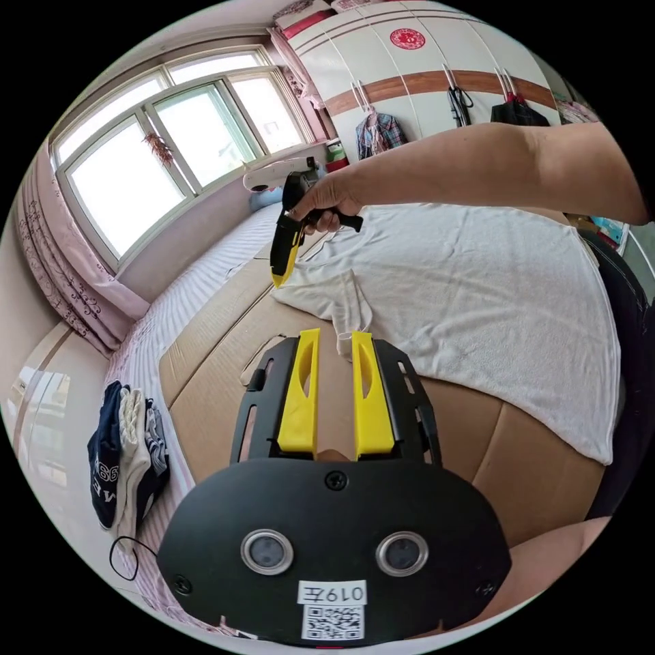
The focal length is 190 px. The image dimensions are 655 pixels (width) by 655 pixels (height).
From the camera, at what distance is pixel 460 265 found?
1.087ft

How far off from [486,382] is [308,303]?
354 millimetres

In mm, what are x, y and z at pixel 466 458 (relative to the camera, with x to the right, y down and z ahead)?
(160, 147, 162)

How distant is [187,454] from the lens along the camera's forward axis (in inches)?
11.70

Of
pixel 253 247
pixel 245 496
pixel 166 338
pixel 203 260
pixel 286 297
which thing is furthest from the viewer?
pixel 203 260

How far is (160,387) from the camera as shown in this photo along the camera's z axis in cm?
47.3

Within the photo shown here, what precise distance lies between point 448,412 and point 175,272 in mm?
2267

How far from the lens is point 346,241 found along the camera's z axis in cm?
53.8

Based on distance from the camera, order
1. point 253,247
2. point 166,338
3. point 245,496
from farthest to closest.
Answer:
1. point 253,247
2. point 166,338
3. point 245,496

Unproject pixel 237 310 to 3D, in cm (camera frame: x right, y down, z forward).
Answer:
(-27.9, -6.7, 54.2)

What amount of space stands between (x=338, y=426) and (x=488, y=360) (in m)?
0.23

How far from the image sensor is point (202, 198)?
149.1 centimetres

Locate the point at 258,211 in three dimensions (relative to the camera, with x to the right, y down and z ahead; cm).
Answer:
(-77.0, -130.8, 176.3)

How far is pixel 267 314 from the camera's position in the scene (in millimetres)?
473

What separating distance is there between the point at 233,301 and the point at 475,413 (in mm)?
678

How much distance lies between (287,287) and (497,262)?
1.629 ft

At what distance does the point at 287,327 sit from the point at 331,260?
0.22 meters

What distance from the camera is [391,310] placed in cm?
32.9

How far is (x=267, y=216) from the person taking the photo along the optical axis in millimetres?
1354

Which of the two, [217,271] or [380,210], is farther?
[217,271]

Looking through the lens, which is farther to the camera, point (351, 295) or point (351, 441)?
point (351, 295)

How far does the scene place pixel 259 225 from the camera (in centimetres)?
125.4

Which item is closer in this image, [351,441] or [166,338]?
[351,441]
